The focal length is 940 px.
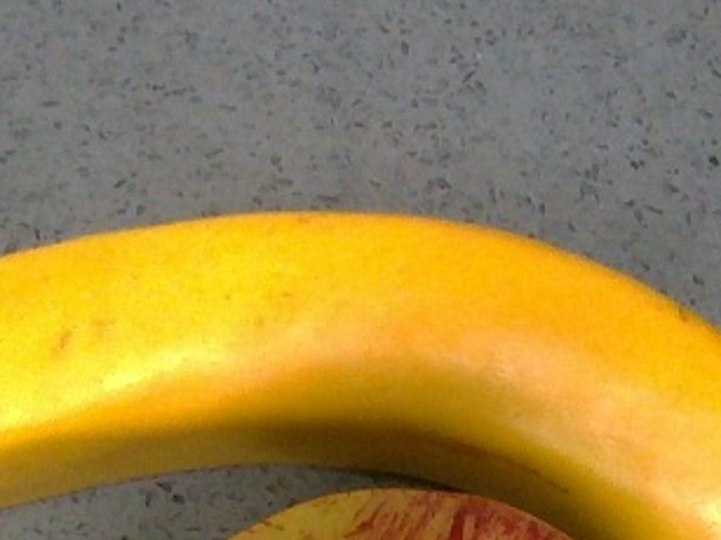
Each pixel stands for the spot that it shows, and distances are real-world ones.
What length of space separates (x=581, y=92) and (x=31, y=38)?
12.2cm

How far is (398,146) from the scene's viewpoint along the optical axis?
0.196 metres

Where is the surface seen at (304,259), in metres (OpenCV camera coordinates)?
(-0.008, -0.001, 0.134)

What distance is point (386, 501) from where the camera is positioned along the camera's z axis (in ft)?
0.302

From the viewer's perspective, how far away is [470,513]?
9.1 centimetres

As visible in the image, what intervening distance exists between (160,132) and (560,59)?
8.7cm

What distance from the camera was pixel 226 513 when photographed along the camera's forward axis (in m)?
0.150

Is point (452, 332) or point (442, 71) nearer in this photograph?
point (452, 332)

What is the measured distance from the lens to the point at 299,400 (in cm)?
12.9

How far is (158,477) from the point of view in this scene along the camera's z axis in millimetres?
153

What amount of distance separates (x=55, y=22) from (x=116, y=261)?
106mm

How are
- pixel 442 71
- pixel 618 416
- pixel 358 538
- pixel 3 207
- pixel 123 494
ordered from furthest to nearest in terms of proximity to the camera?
1. pixel 442 71
2. pixel 3 207
3. pixel 123 494
4. pixel 618 416
5. pixel 358 538

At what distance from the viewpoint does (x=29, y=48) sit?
0.214 metres

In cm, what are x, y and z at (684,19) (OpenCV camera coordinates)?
(7.1, -5.4, 21.9)

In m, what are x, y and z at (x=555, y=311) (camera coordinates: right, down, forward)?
(0.027, 0.006, 0.131)

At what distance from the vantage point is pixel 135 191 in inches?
7.44

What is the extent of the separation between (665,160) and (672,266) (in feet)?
0.085

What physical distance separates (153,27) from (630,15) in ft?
0.348

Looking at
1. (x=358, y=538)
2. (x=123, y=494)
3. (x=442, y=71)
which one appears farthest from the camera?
(x=442, y=71)

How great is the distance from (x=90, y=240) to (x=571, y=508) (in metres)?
0.079

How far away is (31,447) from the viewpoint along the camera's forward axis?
0.420ft

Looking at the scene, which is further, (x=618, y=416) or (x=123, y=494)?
(x=123, y=494)

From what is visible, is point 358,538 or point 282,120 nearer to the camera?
point 358,538
